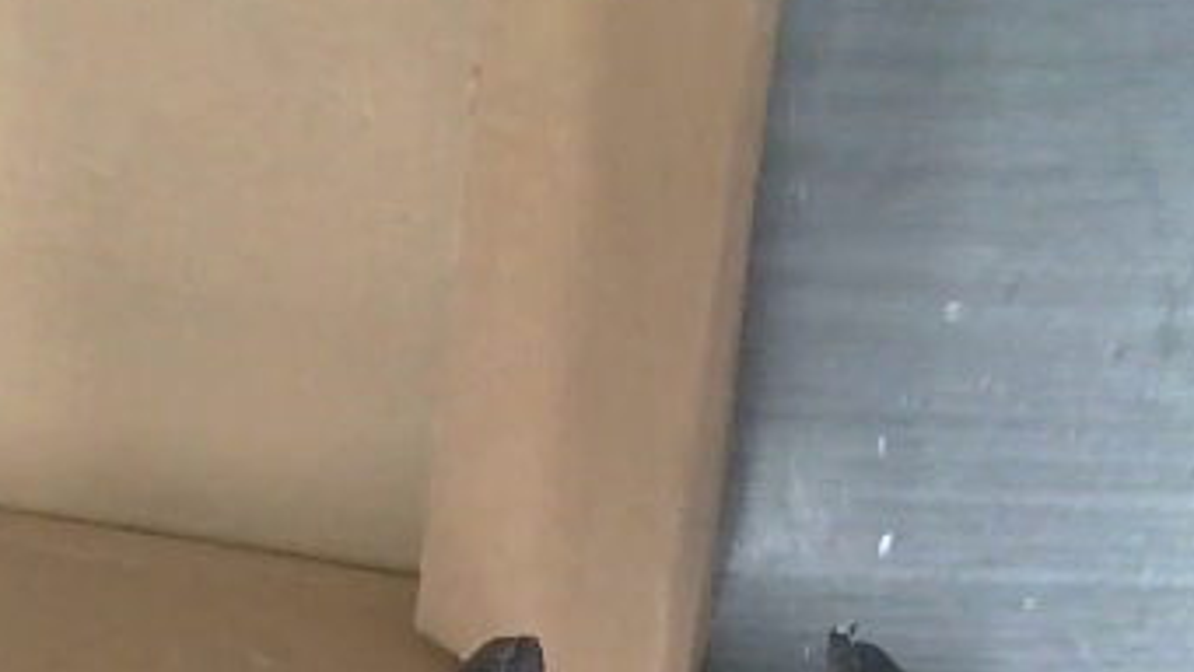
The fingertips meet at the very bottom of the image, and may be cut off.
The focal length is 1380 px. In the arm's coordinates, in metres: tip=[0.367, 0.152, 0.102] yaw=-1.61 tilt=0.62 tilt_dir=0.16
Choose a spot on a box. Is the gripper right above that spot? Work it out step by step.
Box: at (176, 78)
Where the gripper would land: (756, 457)
Offset right in the picture: about -0.099 m
Offset up in the picture: about 0.064 m
Picture right, in the arm's axes = (cos(yaw), sin(yaw)) = (cos(-1.61), sin(-1.61)) = (-0.039, -0.999)
Picture up, in the arm's axes = (-sin(yaw), cos(yaw)) = (0.999, -0.039)
Move = offset right * picture right + offset up * picture up = -0.099 * (-0.039, -0.999) + 0.064 * (0.999, -0.039) = (0.068, 0.096) m
Goal = tip + move = (0.367, 0.152) + (0.068, 0.096) = (0.435, 0.248) m
Distance to move = sqrt(0.068^2 + 0.096^2) = 0.118 m
Lined up (within 0.02 m)? 0.118 >= 0.02, so no
